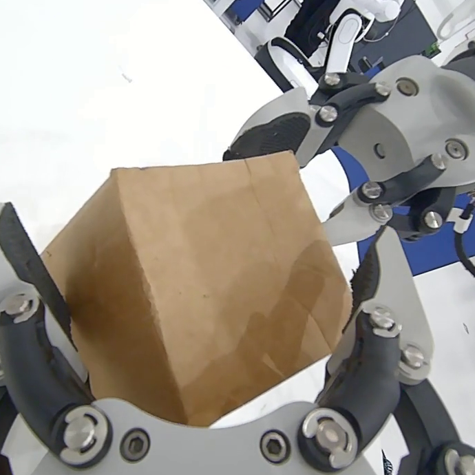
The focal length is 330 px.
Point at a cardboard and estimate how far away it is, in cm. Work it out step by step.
Pixel: (202, 284)
Edges: (155, 167), (244, 402)
Span in pixels = sqrt((244 - 155)^2 + (402 - 167)^2) = 251 px
True span: about 7.6 cm
Distance from the camera = focal length * true span / span in pixels = 330 * 7.6 / 251 = 10.0 cm
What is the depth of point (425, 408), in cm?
7.3
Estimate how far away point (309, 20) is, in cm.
224.9
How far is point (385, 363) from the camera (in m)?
0.071
